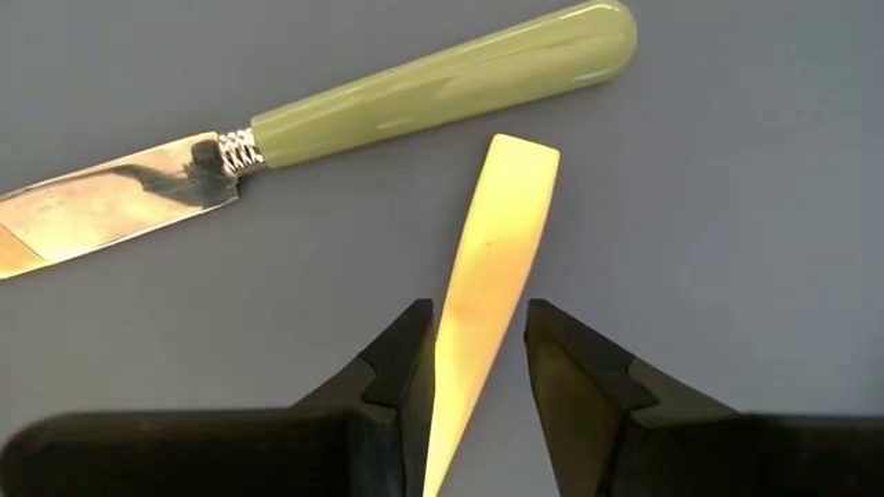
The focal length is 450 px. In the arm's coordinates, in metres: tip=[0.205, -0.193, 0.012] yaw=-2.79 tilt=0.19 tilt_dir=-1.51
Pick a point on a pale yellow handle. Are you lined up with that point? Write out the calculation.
Pale yellow handle: pixel (492, 236)
Where the gripper would land: (476, 308)
Offset right in the picture ~ 0.004 m
Offset up in the picture ~ 0.019 m
Picture right, in the arm's axes = (cos(yaw), sin(yaw)) = (cos(-2.79), sin(-2.79)) = (-0.939, -0.344)
Picture up, in the arm's axes = (-sin(yaw), cos(yaw)) = (0.344, -0.939)
Move = offset right * picture right + offset up * picture up = 0.004 * (-0.939, -0.344) + 0.019 * (0.344, -0.939) = (0.003, -0.019) m
New position = tip + move = (0.205, -0.193) + (0.003, -0.019) = (0.208, -0.212) m
Distance to move = sqrt(0.003**2 + (-0.019)**2) = 0.019 m
Lined up (within 0.02 m)? 0.019 < 0.02, so yes
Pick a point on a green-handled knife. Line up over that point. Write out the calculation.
Green-handled knife: pixel (413, 102)
Where the gripper would land: (476, 308)
Offset right in the picture ~ -0.017 m
Offset up in the picture ~ 0.053 m
Picture right, in the arm's axes = (cos(yaw), sin(yaw)) = (cos(-2.79), sin(-2.79)) = (-0.939, -0.344)
Picture up, in the arm's axes = (-sin(yaw), cos(yaw)) = (0.344, -0.939)
Move = offset right * picture right + offset up * picture up = -0.017 * (-0.939, -0.344) + 0.053 * (0.344, -0.939) = (0.034, -0.044) m
New position = tip + move = (0.205, -0.193) + (0.034, -0.044) = (0.239, -0.237) m
Distance to move = sqrt(0.034**2 + (-0.044)**2) = 0.056 m
Lined up before the move (within 0.02 m)? 0.056 >= 0.02, so no
